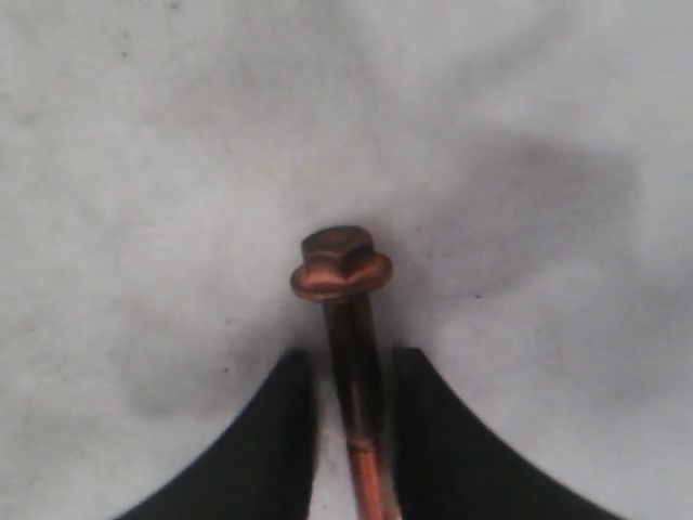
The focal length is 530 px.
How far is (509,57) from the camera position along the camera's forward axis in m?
0.11

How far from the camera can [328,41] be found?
0.10m

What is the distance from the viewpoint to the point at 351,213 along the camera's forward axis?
0.11m

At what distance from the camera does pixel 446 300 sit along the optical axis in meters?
0.12

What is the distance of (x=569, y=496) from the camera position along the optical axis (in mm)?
65

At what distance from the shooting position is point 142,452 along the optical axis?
117 mm

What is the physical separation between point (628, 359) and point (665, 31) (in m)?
0.07

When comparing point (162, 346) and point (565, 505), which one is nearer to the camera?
point (565, 505)

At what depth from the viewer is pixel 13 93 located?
94 millimetres

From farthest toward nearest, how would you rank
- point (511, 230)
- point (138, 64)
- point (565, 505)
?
point (511, 230), point (138, 64), point (565, 505)

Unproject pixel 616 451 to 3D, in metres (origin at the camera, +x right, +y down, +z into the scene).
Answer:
(0.069, 0.055, 0.138)

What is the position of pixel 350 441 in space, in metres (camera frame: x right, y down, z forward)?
(0.001, 0.042, 0.111)

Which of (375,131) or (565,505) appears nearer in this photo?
(565,505)

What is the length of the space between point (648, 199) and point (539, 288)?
31mm

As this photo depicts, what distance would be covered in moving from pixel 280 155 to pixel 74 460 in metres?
0.08

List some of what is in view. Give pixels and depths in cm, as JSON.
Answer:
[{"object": "copper bolt", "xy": [341, 265], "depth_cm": 10.0}, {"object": "white cloth", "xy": [129, 164], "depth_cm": 10.1}]

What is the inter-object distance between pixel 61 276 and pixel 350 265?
0.06m

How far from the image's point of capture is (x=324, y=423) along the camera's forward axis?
0.12m
